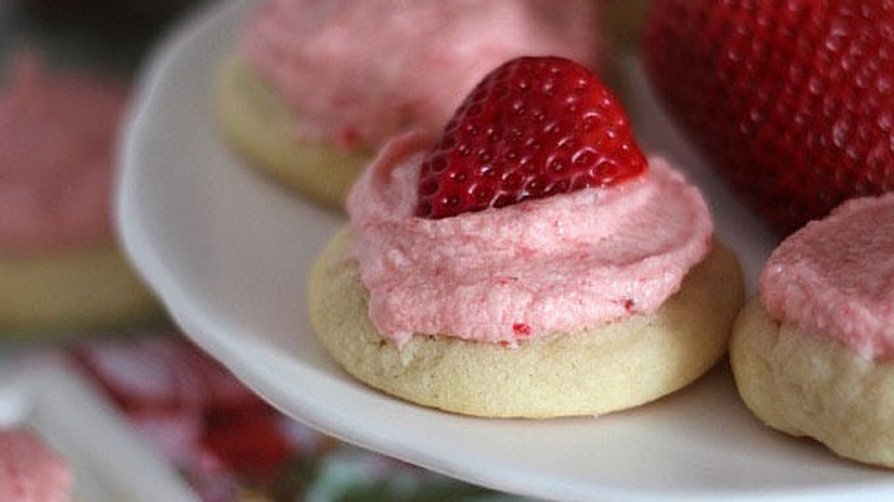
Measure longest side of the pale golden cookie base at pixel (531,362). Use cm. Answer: Approximately 4.9 cm
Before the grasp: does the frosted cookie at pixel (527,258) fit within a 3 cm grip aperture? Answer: No
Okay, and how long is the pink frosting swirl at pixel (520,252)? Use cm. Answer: Approximately 4.3 cm
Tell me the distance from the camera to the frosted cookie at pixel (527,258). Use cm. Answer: Approximately 31.3 cm
